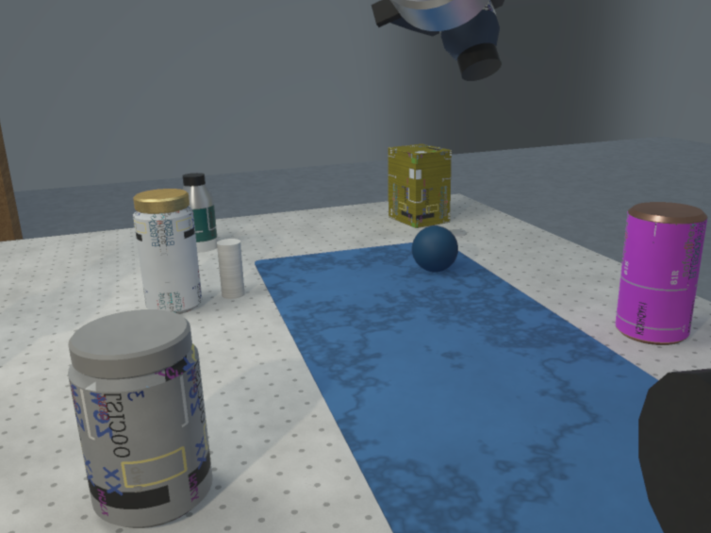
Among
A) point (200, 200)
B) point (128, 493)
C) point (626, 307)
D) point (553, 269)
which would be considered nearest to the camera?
point (128, 493)

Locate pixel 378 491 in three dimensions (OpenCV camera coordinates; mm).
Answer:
(15, 143, 424)

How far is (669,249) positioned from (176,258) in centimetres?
47.3

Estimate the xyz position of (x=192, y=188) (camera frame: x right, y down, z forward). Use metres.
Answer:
(-0.222, -0.107, 0.906)

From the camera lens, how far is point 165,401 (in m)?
0.38

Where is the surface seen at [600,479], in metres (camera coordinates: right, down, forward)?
(0.158, 0.138, 0.429)

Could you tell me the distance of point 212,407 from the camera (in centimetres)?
53.1

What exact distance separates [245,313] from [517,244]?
410 mm

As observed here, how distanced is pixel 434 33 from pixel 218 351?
1.120 feet

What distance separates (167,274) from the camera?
0.69 meters

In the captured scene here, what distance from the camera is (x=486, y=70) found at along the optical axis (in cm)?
49.1

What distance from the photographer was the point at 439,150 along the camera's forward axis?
100.5 cm

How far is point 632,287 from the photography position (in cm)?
61.4

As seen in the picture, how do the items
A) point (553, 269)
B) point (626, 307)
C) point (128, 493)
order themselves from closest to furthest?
point (128, 493)
point (626, 307)
point (553, 269)

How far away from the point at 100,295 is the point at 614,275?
23.93 inches

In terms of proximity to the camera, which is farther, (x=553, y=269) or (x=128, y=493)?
(x=553, y=269)

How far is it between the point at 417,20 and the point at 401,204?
0.61 metres

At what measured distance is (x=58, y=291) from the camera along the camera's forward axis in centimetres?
79.1

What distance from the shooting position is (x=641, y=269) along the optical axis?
601 millimetres

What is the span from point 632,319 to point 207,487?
0.41m

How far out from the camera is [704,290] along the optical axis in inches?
99.96

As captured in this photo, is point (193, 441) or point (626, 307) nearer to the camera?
point (193, 441)
